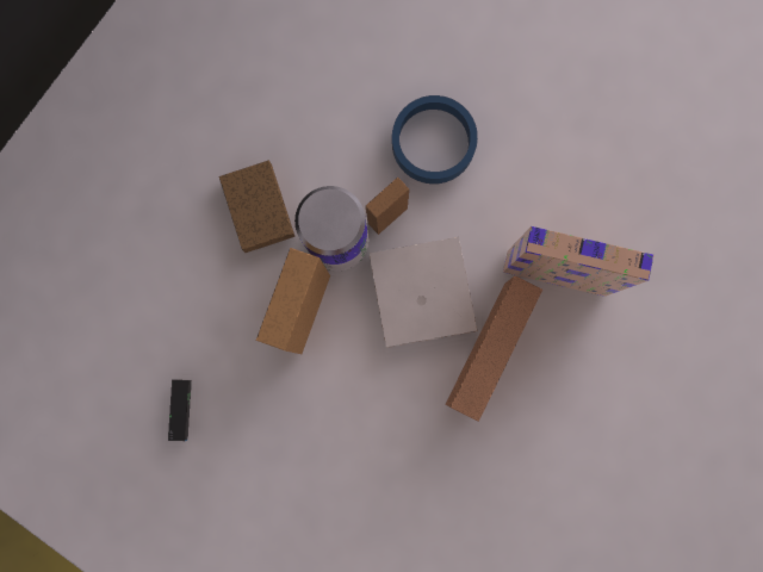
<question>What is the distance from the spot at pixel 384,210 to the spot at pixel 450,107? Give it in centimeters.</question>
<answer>16.5 centimetres</answer>
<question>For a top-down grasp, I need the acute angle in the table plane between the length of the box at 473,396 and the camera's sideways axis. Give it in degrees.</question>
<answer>63 deg</answer>
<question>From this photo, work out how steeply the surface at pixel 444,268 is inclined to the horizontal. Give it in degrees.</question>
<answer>0 deg</answer>
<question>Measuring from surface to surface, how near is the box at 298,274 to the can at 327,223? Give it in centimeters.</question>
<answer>0.5 centimetres</answer>
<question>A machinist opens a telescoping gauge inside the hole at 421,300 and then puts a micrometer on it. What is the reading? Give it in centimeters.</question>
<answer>1.0 centimetres</answer>
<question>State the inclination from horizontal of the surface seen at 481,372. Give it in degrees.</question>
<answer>0 deg</answer>
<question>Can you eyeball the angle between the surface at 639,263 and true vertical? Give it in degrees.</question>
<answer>90 deg</answer>
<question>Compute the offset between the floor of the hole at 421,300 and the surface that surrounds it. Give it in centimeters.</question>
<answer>0.3 centimetres</answer>
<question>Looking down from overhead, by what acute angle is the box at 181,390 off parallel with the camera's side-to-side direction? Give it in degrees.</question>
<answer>88 deg</answer>
